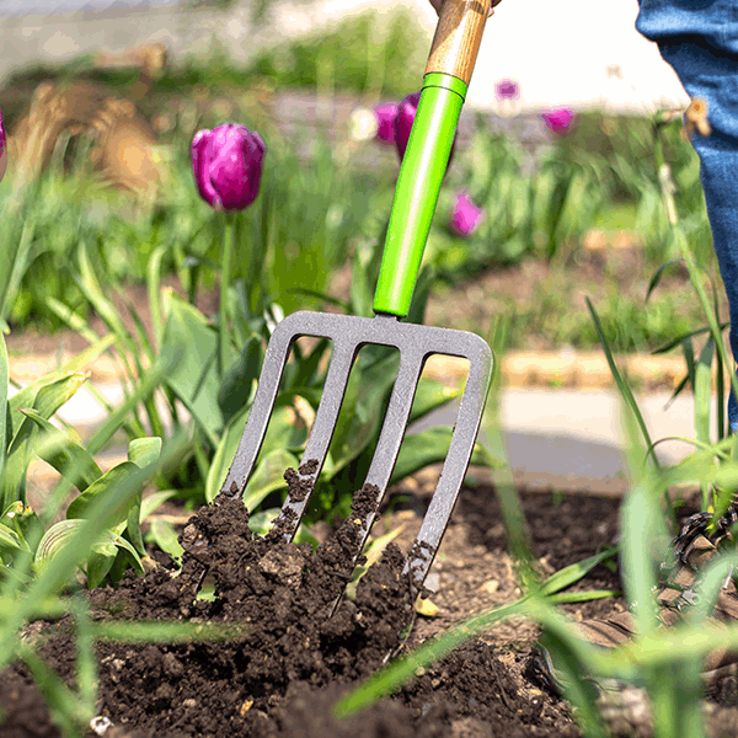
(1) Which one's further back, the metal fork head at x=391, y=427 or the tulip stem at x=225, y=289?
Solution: tulip stem
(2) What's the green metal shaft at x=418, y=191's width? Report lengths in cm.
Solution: 3.2
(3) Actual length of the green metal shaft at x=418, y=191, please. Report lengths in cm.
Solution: 20.4
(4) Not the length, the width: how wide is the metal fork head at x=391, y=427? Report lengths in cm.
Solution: 19.2
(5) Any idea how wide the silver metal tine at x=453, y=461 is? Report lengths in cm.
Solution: 1.8
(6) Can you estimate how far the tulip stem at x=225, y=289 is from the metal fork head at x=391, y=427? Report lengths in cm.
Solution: 31.7
